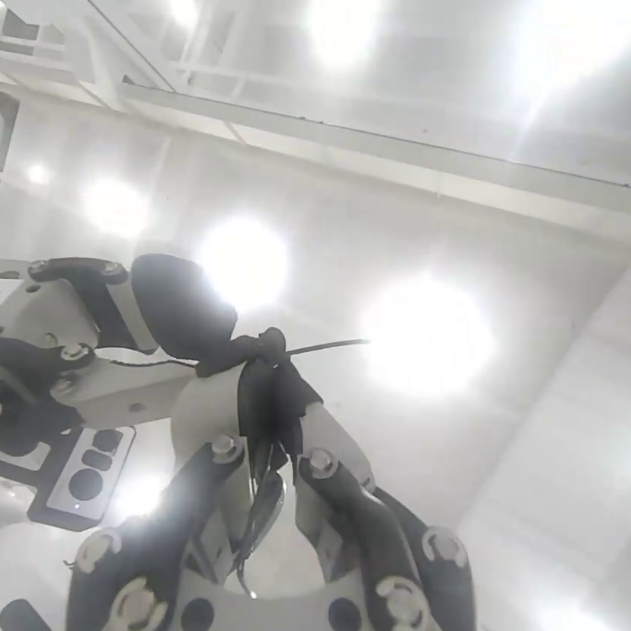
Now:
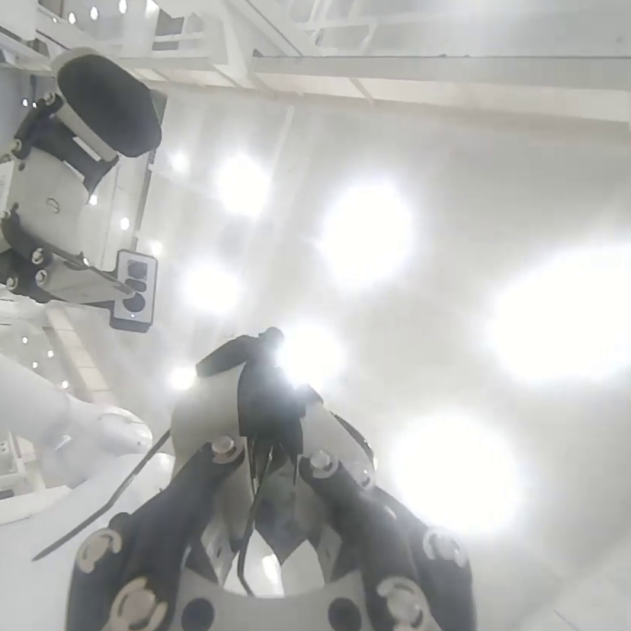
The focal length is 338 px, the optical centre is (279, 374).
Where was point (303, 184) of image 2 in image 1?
[184, 213]
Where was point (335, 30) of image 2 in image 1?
[206, 75]
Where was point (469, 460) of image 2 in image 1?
hidden
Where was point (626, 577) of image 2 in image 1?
[471, 545]
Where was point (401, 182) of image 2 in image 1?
[276, 220]
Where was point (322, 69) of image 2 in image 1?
[196, 108]
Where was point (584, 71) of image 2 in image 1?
[405, 151]
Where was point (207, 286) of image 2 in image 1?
hidden
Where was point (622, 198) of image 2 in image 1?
[438, 248]
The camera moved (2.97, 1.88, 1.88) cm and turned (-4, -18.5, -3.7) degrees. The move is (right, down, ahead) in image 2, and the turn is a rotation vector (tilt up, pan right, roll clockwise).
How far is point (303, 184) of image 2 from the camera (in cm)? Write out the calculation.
Same point in image 1: (184, 213)
Lens distortion: small
Corrected for the turn = (184, 213) rotated by (4, 18.5, 3.7) degrees = (305, 186)
Parallax in x = 305 - 303 = 2 px, too small to triangulate
Depth by eye ~ 471.7 cm
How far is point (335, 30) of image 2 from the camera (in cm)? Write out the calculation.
Same point in image 1: (206, 75)
Lens distortion: small
Corrected for the turn = (206, 75) rotated by (4, 18.5, 3.7) degrees = (337, 32)
Parallax in x = 337 - 335 = 2 px, too small to triangulate
Depth by eye ~ 433.5 cm
